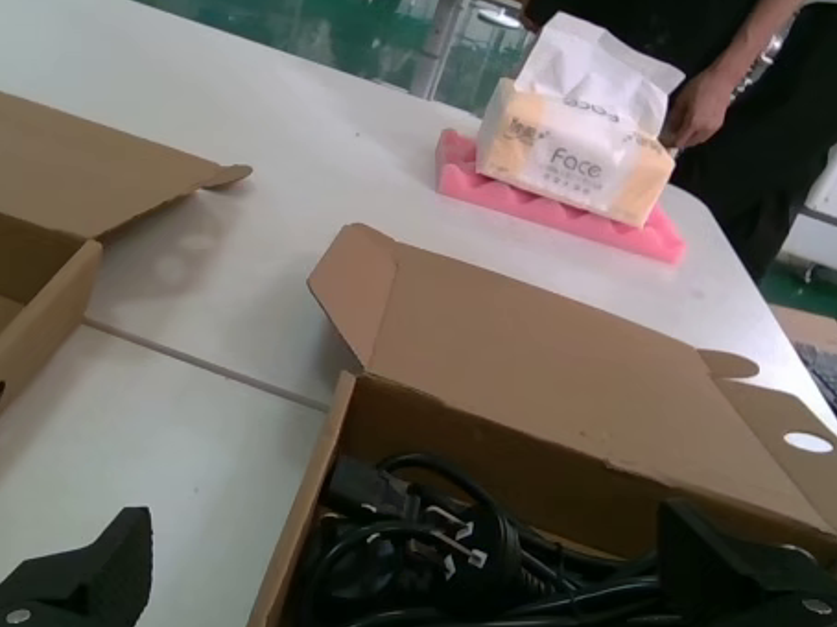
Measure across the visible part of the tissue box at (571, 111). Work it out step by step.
Actual span ≈ 15.6 cm
Endpoints: (497, 84), (663, 146)
Span in pixels = √((663 - 497)² + (146 - 84)²) = 177 px
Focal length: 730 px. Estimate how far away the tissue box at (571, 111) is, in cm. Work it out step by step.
Distance from the camera = focal length · actual span / span in pixels = 730 · 15.6 / 177 = 64.3 cm
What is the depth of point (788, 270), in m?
2.439
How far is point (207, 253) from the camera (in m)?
0.475
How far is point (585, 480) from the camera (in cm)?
33.5
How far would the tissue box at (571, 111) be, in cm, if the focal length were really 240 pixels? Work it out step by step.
Distance from the camera = focal length · actual span / span in pixels = 240 · 15.6 / 177 = 21.2 cm
